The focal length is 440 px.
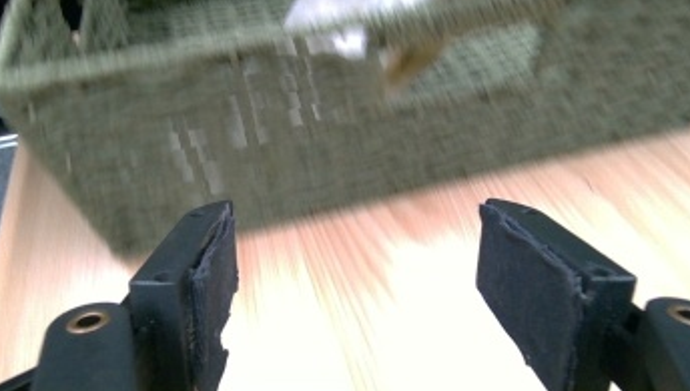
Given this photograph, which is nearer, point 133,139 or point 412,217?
point 133,139

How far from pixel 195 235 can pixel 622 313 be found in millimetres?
74

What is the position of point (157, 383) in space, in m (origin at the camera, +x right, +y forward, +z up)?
(-0.032, 0.071, -0.032)

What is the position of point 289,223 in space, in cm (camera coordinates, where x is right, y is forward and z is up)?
(-3.2, 25.2, -1.6)

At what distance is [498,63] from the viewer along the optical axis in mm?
340

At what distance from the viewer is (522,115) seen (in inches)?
9.69

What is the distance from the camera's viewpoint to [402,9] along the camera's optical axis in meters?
0.179

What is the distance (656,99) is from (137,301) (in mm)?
308

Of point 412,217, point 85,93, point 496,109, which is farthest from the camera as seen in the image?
point 412,217

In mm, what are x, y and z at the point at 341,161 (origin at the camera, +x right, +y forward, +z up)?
(-2, 230, 18)

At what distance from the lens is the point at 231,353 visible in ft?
0.673

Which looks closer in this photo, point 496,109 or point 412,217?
point 496,109

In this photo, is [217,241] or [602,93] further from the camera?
[602,93]

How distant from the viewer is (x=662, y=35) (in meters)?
0.231

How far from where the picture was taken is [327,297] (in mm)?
225

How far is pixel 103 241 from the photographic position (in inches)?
8.66

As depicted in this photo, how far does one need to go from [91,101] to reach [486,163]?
0.694 feet

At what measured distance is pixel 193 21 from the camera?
1.247ft

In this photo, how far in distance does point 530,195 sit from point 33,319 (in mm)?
283

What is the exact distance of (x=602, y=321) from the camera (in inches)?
2.68

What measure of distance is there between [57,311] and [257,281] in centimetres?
10.4

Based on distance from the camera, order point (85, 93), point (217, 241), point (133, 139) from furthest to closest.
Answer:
point (133, 139), point (85, 93), point (217, 241)

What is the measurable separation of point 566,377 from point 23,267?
0.870 ft
